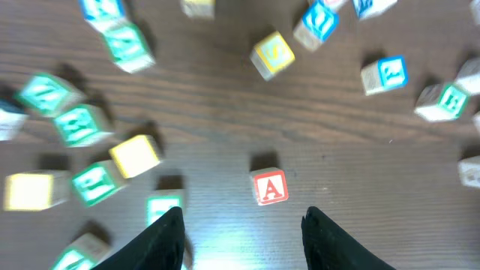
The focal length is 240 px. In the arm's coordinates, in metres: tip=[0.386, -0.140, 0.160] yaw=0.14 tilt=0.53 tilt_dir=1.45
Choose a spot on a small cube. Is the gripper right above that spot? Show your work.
Small cube: pixel (49, 94)
Going straight down, the gripper lands at: (217, 175)
Error right in the image ≈ -0.149 m
Error up in the image ≈ 0.074 m
Image right, in the arm's axes = (cos(yaw), sin(yaw)) = (cos(0.14), sin(0.14)) = (0.990, 0.140)
Image up, in the arm's axes = (-sin(yaw), cos(yaw)) = (-0.140, 0.990)
Move = error right × image right + error up × image up = -0.149 × (0.990, 0.140) + 0.074 × (-0.140, 0.990) = (-0.158, 0.052) m
New position = tip + move = (0.386, -0.140) + (-0.158, 0.052) = (0.228, -0.088) m
Distance to move = √((-0.158)² + 0.052²) = 0.166 m
Lined up (within 0.02 m)? 0.166 ≥ 0.02, so no
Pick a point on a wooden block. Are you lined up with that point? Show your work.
Wooden block: pixel (37, 190)
Going straight down, the gripper lands at: (217, 175)
Error right in the image ≈ -0.156 m
Error up in the image ≈ -0.008 m
Image right, in the arm's axes = (cos(yaw), sin(yaw)) = (cos(0.14), sin(0.14)) = (0.990, 0.140)
Image up, in the arm's axes = (-sin(yaw), cos(yaw)) = (-0.140, 0.990)
Move = error right × image right + error up × image up = -0.156 × (0.990, 0.140) + (-0.008) × (-0.140, 0.990) = (-0.153, -0.030) m
New position = tip + move = (0.386, -0.140) + (-0.153, -0.030) = (0.233, -0.170) m
Distance to move = √((-0.153)² + (-0.030)²) = 0.156 m
Lined up (within 0.02 m)? 0.156 ≥ 0.02, so no
